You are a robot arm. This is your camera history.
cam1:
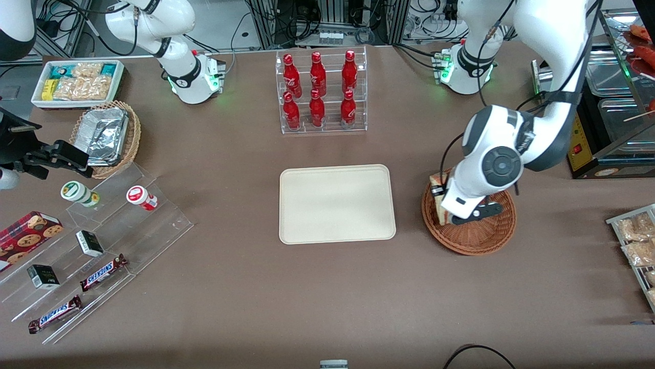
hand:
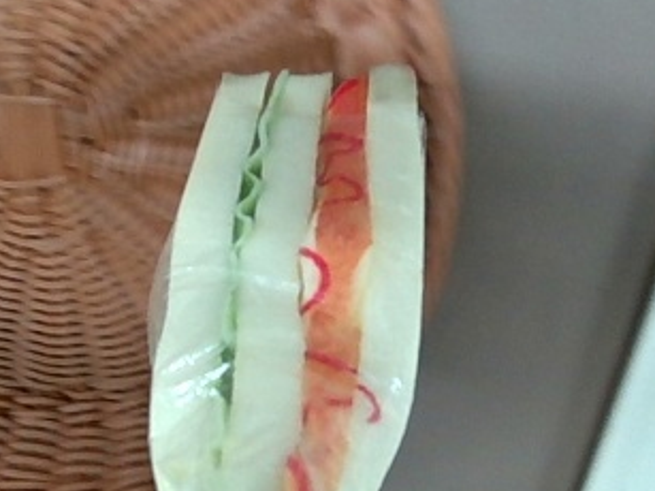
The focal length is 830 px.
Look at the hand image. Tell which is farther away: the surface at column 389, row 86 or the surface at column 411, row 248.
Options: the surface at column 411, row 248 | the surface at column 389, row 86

the surface at column 389, row 86

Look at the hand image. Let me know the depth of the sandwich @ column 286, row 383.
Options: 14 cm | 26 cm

14 cm

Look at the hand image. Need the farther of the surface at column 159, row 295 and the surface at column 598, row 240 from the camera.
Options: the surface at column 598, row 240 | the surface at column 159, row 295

the surface at column 598, row 240

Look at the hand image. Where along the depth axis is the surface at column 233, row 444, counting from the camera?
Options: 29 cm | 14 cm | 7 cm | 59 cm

14 cm

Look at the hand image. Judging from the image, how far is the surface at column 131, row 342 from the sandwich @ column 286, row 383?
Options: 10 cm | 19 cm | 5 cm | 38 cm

19 cm

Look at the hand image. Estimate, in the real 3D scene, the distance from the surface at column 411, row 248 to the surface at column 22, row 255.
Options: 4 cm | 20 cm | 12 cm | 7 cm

20 cm

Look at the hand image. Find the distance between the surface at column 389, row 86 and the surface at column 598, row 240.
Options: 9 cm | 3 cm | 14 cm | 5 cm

14 cm

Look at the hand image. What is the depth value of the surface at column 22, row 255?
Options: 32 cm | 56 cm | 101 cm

32 cm

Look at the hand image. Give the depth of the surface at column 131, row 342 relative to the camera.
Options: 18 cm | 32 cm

32 cm

